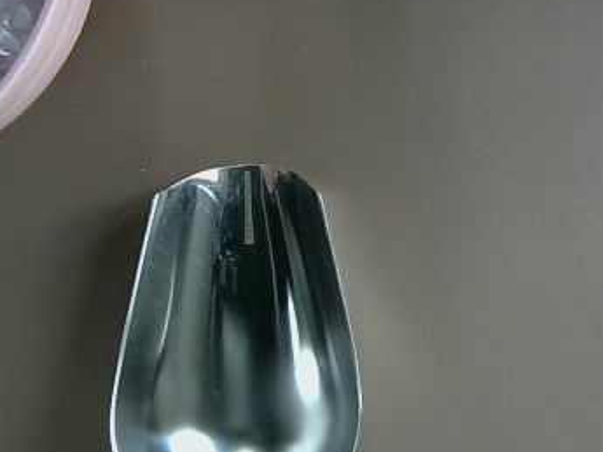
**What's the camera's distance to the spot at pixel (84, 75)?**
36.0 centimetres.

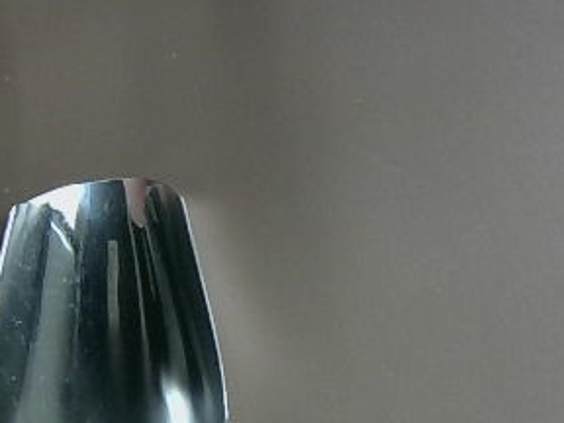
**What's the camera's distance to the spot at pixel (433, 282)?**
36.2 centimetres.

